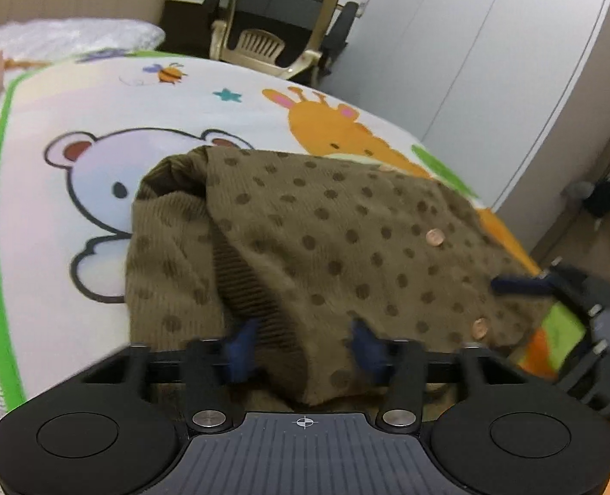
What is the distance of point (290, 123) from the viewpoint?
0.43 metres

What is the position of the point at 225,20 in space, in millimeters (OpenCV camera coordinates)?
(-329, -949, 1072)

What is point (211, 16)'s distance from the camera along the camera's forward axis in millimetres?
1057

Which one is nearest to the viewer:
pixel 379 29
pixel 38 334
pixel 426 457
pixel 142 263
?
pixel 426 457

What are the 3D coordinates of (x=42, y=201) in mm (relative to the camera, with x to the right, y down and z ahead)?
(-191, -33, 175)

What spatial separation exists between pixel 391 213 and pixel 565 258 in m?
1.26

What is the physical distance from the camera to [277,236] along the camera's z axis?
6.95 inches

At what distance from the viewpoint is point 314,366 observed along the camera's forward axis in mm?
138

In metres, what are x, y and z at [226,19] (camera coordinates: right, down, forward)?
(-0.325, -0.949, 1.070)

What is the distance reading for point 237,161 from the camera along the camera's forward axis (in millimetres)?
209

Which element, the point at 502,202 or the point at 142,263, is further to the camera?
the point at 502,202

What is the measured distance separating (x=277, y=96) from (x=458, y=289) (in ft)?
1.37

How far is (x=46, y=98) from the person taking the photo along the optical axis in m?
0.27

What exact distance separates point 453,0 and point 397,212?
3.792 feet

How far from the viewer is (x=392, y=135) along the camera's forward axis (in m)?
0.56

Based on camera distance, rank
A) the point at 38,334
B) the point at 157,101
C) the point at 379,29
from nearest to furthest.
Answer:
1. the point at 38,334
2. the point at 157,101
3. the point at 379,29

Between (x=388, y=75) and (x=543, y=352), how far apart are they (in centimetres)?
125.6

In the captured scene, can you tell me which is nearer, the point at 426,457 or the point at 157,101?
the point at 426,457

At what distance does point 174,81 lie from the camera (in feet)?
1.32

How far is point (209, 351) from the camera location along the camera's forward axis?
0.310ft

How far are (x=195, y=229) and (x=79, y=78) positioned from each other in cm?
36.3

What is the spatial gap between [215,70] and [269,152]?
1.199 ft

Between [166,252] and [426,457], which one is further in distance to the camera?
[166,252]
